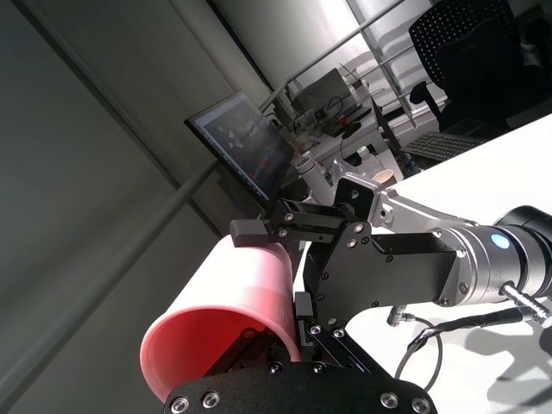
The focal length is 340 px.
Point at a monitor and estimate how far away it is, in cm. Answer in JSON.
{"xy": [246, 151], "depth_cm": 118.9}
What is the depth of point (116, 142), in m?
1.237
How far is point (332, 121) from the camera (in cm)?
186.5
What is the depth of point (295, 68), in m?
2.891
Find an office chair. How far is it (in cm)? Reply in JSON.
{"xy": [483, 52], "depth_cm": 162.4}
